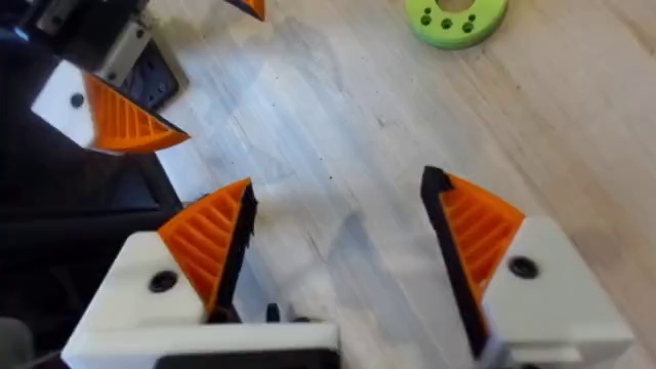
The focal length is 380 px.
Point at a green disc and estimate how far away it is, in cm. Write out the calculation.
Position in the image: (455, 21)
Opposite edges: (410, 24), (498, 24)
Span in the image = 498 − 410 = 88 px
Real span ≈ 7.9 cm
Depth = focal length × real span / span in the image = 380 × 7.9 / 88 = 34.1 cm
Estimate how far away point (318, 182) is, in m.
0.392
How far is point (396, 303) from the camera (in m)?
0.358
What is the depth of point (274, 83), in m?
0.420
